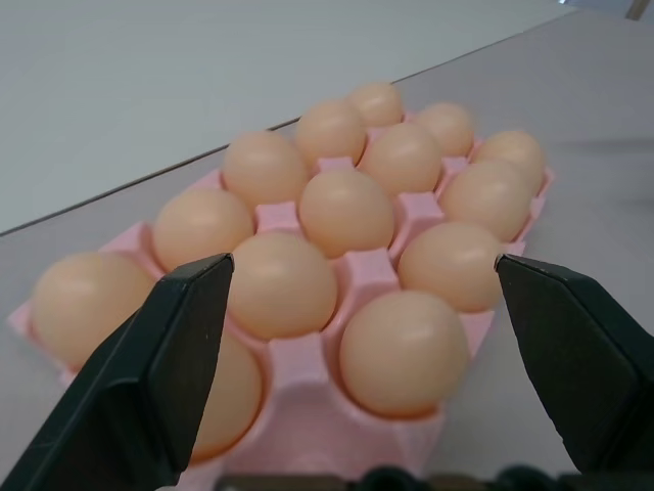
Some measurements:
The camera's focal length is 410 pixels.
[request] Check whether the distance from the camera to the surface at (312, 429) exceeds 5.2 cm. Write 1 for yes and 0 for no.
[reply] 1
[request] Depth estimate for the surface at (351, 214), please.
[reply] 15.2 cm
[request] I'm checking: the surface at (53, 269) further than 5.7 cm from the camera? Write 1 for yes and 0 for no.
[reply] 1
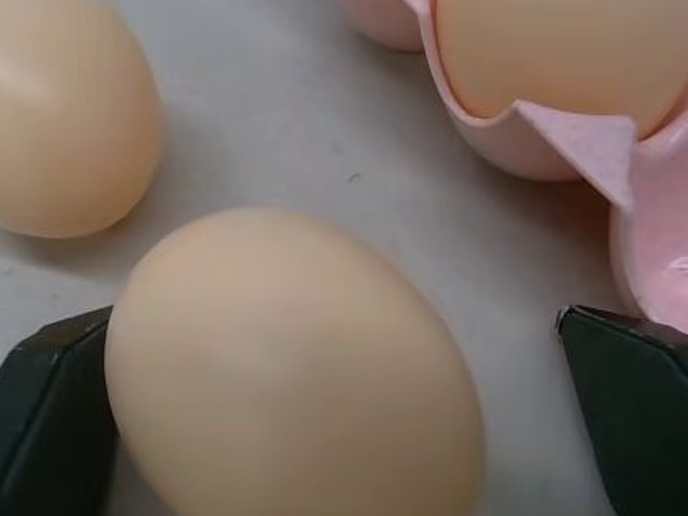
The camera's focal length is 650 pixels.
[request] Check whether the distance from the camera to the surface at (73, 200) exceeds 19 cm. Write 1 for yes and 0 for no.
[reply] 0
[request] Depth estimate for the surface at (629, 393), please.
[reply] 8.4 cm
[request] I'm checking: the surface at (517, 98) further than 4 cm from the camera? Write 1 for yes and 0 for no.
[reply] 1
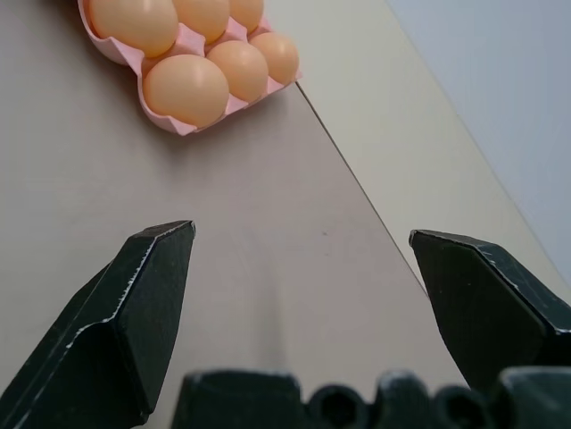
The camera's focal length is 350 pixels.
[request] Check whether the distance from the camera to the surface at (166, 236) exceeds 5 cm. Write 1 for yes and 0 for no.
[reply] 1
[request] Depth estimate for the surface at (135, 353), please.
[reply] 6.1 cm
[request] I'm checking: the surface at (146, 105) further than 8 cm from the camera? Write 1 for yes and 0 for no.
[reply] 1
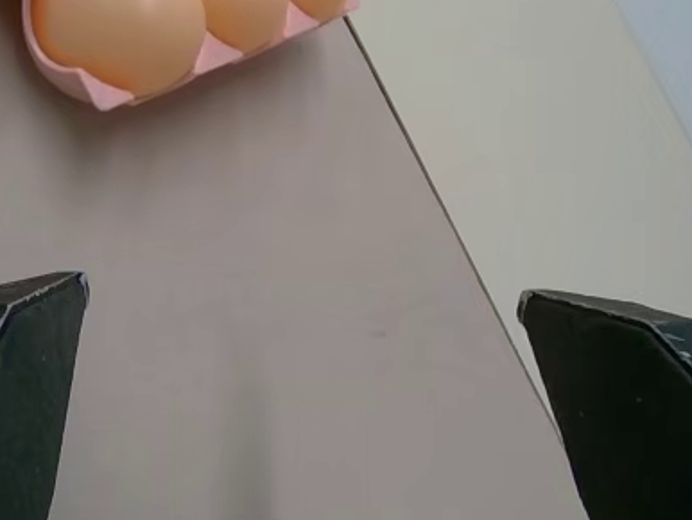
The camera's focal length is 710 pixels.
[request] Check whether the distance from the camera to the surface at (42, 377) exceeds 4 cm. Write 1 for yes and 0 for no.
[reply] 1
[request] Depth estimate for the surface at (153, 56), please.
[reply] 17.9 cm
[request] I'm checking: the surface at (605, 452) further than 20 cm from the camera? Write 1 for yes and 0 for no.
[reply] 0
